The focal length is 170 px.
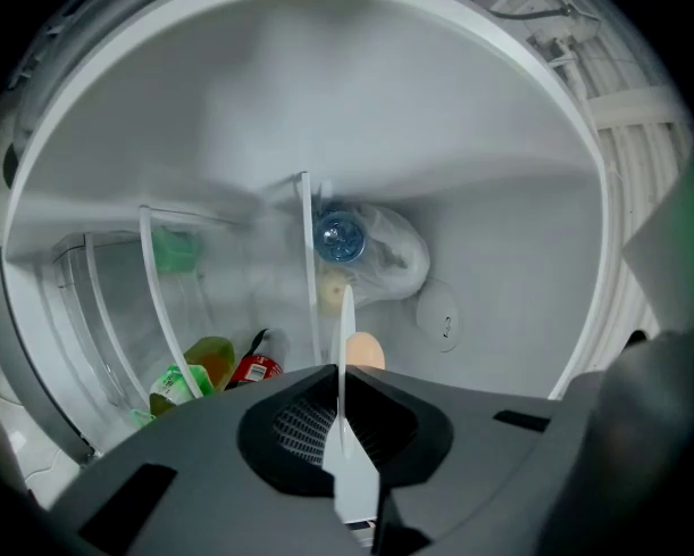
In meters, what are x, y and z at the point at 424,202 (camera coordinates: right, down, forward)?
(0.128, -0.125, 0.259)

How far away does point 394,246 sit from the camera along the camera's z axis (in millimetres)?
246

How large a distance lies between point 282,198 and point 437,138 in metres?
0.209

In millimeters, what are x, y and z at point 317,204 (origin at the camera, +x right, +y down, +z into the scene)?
(-46, -117, 256)

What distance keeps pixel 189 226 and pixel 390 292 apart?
50.2cm

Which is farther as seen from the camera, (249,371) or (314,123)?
(249,371)

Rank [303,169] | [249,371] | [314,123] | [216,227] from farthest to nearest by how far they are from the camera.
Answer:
[216,227] → [249,371] → [303,169] → [314,123]

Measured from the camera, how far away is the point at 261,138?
80 millimetres

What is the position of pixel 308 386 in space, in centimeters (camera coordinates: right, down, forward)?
(-2.0, 5.6, 7.8)

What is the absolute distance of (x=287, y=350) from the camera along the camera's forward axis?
1.536 ft

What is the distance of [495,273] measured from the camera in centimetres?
16.5

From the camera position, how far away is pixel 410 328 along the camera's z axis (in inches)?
14.25

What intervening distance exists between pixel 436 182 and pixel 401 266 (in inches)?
4.85

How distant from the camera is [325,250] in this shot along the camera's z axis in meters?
0.214

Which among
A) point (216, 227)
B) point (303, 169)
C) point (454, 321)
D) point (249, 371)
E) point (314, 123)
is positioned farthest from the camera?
point (216, 227)

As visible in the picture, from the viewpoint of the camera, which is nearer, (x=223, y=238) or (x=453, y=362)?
(x=453, y=362)

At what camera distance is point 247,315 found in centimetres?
44.1

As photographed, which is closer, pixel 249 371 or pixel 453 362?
pixel 453 362

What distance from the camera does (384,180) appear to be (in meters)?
0.176

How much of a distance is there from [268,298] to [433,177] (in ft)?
1.468

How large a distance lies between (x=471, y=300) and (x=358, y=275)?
0.621 ft

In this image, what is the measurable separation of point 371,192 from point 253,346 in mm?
418

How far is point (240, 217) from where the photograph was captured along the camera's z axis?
0.335 m
